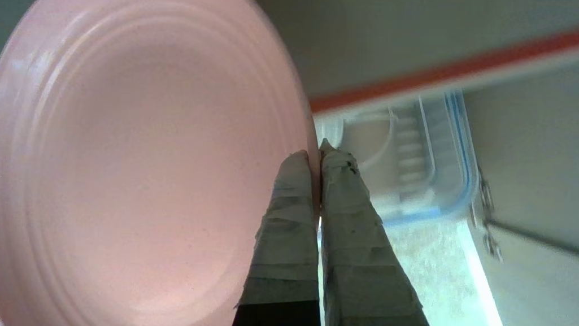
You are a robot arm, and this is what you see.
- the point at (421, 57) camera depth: 173 millimeters
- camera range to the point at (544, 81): 226 millimeters
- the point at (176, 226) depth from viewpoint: 182 millimeters
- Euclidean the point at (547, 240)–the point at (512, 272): 137 millimeters
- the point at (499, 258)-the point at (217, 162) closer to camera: the point at (217, 162)
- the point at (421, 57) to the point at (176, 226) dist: 145 millimeters
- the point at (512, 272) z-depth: 389 millimeters
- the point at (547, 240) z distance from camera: 274 millimeters
